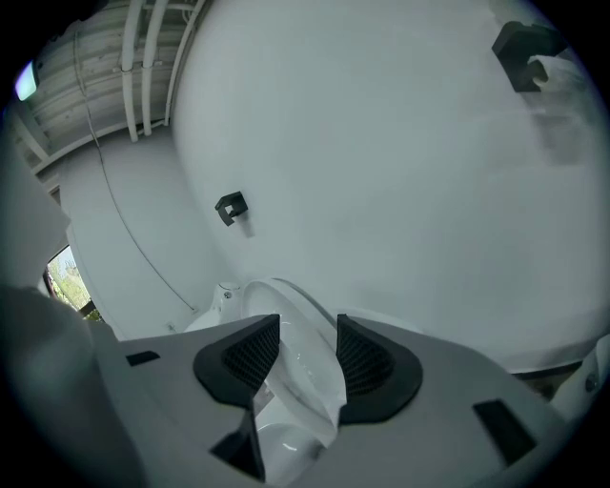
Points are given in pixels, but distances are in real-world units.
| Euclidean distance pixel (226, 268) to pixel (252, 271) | 64cm. |
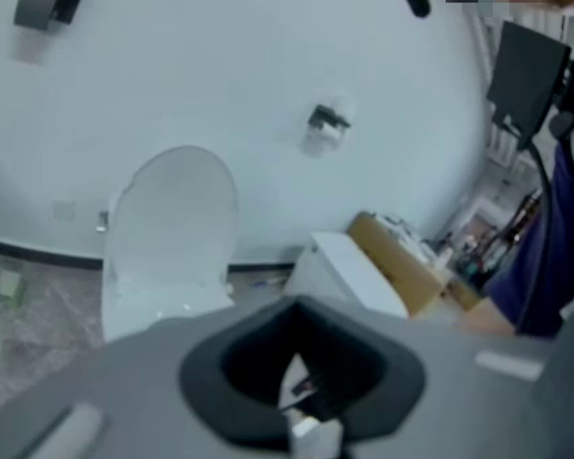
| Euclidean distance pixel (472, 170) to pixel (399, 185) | 263cm. |
